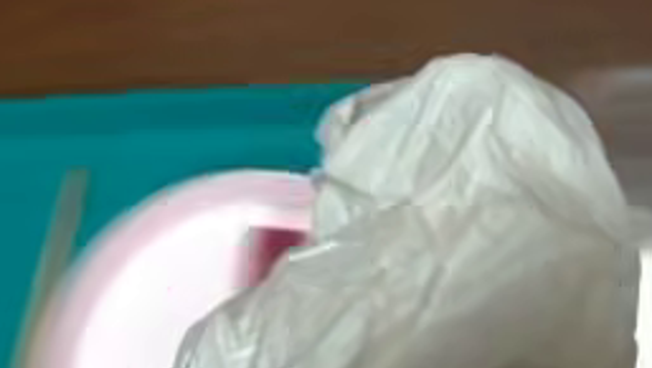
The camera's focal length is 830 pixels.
is the camera less than 700 millimetres away from the spot at pixel <46, 262>

yep

Taking 48 millimetres as the threshold, is the spot at pixel <442, 359> beyond it from the camera?

yep

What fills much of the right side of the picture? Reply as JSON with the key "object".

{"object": "crumpled whitish plastic-like covering"}

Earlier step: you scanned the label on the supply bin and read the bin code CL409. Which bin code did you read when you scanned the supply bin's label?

CL409

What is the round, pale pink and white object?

A plate

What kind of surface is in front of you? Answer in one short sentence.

There is a flat teal surface with a brown area behind it.

From where this photo was taken, how far away is the spot at pixel <516, 300>?

105 millimetres

